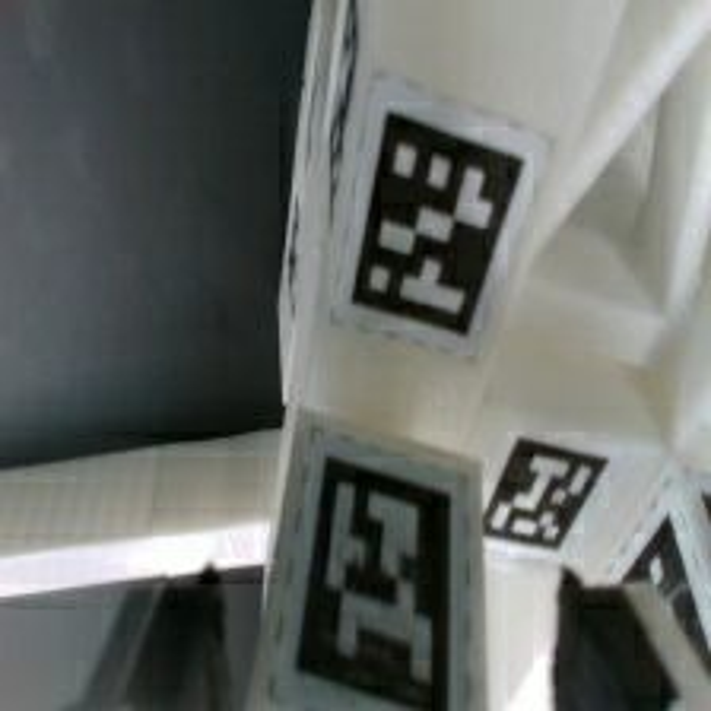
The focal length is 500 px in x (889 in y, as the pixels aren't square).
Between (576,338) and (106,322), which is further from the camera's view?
(106,322)

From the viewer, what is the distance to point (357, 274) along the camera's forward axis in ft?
0.244

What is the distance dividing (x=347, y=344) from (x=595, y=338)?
0.048m

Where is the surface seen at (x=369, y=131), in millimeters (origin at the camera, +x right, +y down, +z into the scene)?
(1, -16, 64)

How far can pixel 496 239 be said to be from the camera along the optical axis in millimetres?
73

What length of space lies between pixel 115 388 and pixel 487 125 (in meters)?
0.221

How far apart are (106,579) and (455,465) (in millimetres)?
236

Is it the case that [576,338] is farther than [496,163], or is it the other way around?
[576,338]

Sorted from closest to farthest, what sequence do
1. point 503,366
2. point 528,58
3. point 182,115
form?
1. point 528,58
2. point 503,366
3. point 182,115

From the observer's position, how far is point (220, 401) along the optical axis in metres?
0.245

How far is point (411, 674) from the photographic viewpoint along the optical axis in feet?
0.216

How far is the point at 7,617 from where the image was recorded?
0.327 meters

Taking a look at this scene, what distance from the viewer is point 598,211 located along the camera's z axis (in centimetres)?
9.9

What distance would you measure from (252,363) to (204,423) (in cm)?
3.6

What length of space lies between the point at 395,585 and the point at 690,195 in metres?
0.060

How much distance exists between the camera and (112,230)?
0.654 feet

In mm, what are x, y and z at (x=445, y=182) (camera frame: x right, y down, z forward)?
(12, -13, 68)

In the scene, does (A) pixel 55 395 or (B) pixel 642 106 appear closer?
(B) pixel 642 106

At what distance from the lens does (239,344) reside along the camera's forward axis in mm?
229

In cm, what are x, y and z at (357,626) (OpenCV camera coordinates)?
(0.0, 2.0, 6.4)

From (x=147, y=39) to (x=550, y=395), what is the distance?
5.66 inches

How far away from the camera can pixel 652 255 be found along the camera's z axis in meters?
0.095

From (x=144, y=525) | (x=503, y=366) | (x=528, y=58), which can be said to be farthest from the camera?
(x=144, y=525)
